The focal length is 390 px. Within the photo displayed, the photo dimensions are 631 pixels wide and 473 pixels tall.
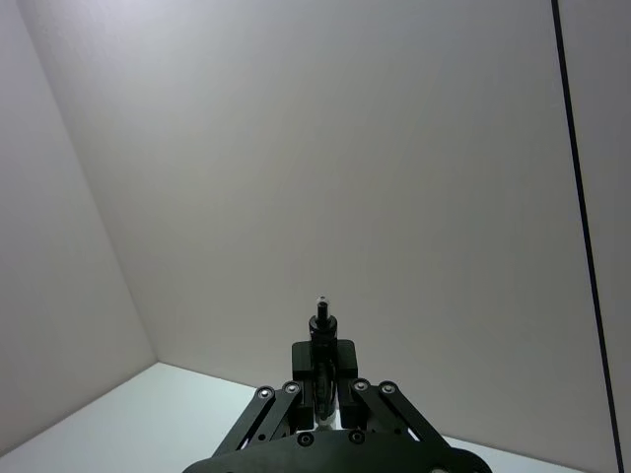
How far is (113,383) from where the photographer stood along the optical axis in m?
0.88

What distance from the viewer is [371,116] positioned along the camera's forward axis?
0.44m

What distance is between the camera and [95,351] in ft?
2.79

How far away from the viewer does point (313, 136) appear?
48.9cm

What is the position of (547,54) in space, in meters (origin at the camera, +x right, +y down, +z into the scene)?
(0.197, -0.153, 0.322)

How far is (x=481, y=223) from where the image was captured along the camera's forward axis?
0.40m

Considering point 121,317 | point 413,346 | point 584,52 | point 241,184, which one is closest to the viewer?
point 584,52

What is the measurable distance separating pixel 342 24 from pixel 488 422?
0.50 meters

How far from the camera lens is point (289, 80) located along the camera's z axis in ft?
1.57

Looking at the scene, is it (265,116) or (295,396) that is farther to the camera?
(265,116)

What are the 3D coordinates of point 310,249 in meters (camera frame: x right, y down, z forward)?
(-0.004, 0.018, 0.553)

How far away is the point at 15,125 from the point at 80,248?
0.891 feet

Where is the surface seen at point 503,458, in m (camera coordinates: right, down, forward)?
(0.227, 0.264, 0.458)

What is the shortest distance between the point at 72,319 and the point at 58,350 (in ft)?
0.21

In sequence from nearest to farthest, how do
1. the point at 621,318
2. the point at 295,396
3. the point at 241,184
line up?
the point at 295,396, the point at 621,318, the point at 241,184

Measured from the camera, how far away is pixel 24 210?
2.502 feet

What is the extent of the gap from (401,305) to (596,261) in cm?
21.6

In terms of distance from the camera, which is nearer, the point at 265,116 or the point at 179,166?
the point at 265,116

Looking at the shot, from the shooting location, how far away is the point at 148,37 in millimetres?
602

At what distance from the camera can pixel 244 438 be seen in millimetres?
130

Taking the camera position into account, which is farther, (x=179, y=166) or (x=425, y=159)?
(x=179, y=166)

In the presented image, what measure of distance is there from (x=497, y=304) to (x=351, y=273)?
0.18 meters

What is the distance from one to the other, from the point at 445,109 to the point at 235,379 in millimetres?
642
